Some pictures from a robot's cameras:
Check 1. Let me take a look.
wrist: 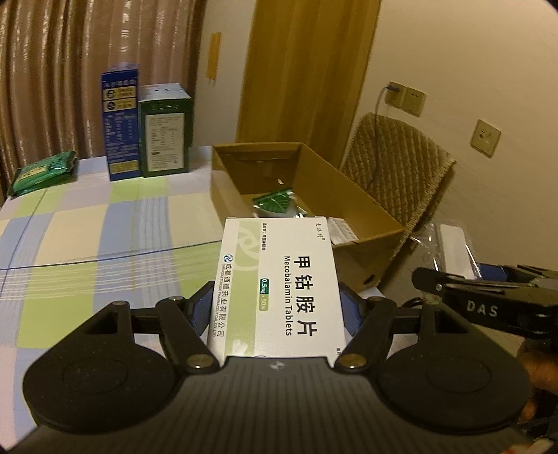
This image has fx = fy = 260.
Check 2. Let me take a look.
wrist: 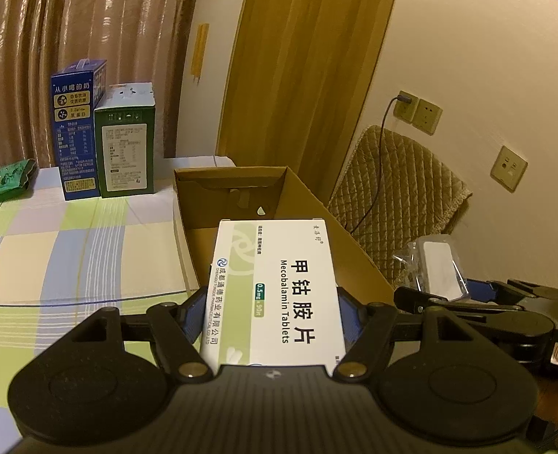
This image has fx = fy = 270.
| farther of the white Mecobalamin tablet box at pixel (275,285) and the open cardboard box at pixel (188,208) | The open cardboard box. |
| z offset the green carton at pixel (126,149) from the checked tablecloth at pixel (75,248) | 3 inches. |
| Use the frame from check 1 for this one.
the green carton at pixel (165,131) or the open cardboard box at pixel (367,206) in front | The open cardboard box. |
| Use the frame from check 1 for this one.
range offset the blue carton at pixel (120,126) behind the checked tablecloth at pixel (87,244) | 4 inches. |
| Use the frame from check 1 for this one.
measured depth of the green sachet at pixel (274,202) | 19 inches. |
